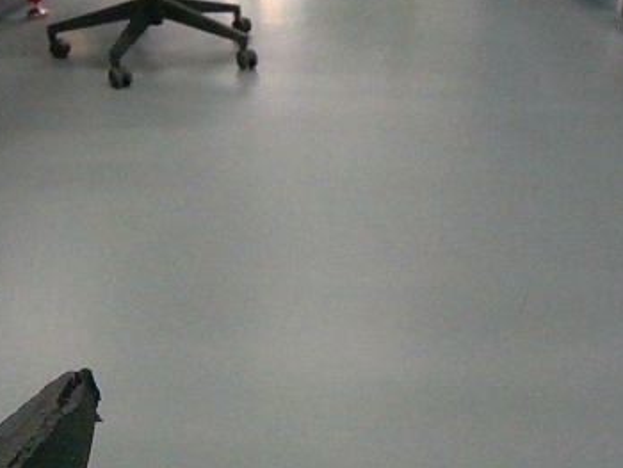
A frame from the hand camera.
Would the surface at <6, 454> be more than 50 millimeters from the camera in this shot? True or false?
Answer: true
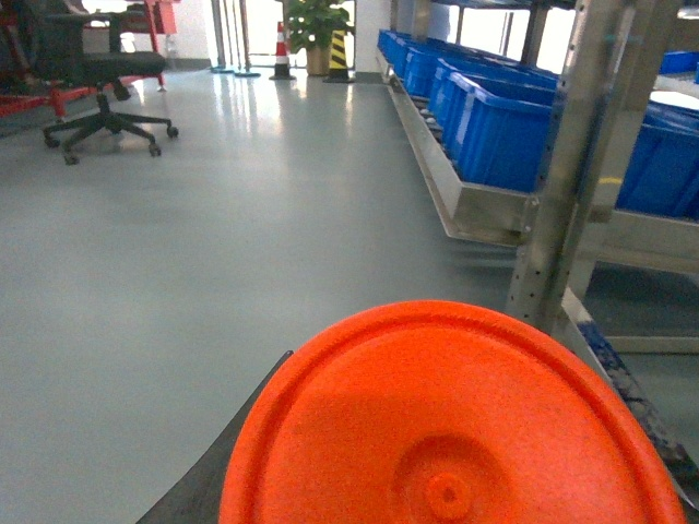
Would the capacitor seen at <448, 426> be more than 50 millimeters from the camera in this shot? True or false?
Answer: true
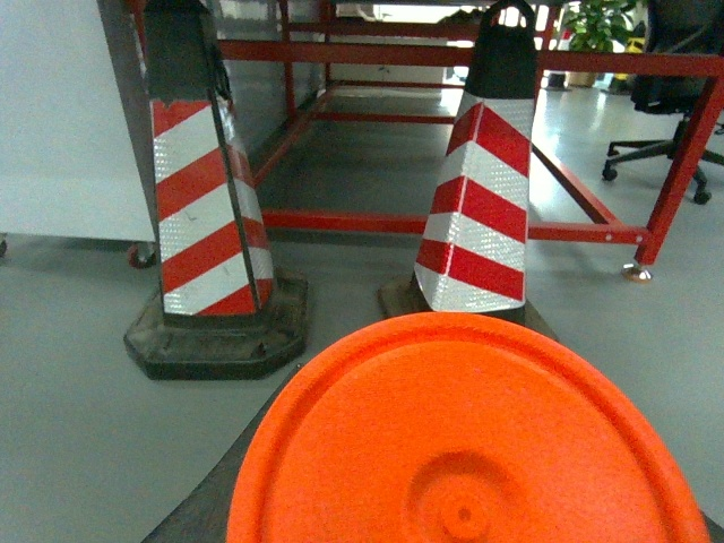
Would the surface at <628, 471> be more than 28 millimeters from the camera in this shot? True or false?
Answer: true
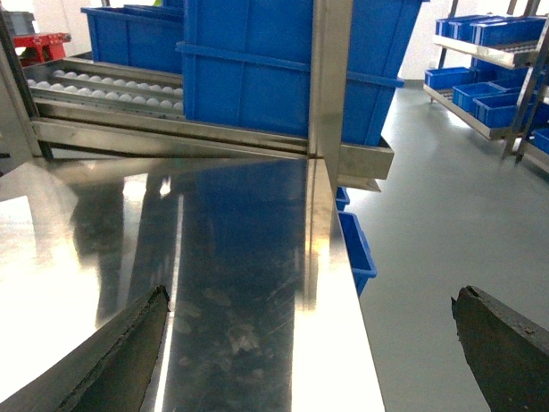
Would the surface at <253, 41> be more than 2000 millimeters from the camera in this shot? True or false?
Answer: false
